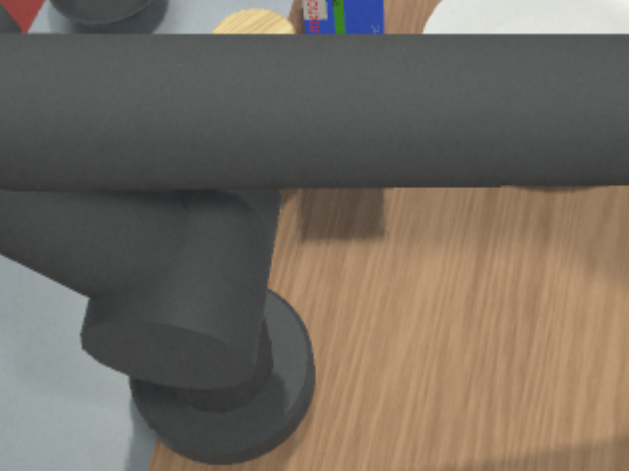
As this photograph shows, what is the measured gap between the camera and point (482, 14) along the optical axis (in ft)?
3.00

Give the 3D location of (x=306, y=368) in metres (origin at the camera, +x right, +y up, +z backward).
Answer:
(-0.006, -0.092, -0.748)

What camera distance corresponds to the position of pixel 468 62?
0.52 m

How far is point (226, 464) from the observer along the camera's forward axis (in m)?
0.75

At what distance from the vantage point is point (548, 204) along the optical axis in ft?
2.75

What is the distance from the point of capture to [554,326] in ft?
2.59

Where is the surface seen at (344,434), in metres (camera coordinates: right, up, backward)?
(0.021, -0.140, -0.761)

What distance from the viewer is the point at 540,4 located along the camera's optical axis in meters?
0.92

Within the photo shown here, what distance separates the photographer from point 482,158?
0.52m

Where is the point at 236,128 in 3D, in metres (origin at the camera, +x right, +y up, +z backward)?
(-0.036, 0.050, -0.495)

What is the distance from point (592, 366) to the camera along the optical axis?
77.4 cm

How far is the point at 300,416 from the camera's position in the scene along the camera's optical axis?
753 mm
